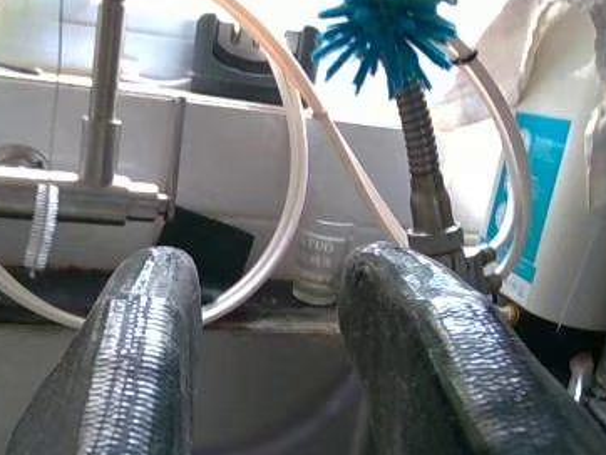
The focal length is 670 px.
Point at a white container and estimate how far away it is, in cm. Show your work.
Position in the image: (566, 276)
Opposite edges: (566, 324), (591, 24)
Size in the image = √((591 − 566)² + (324 − 24)²) = 301 px
Real size ≈ 17.6 cm
Distance = focal length × real size / size in the image = 670 × 17.6 / 301 = 39.2 cm
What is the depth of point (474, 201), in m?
0.469
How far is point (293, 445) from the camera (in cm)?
46.7
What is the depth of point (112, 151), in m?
0.405
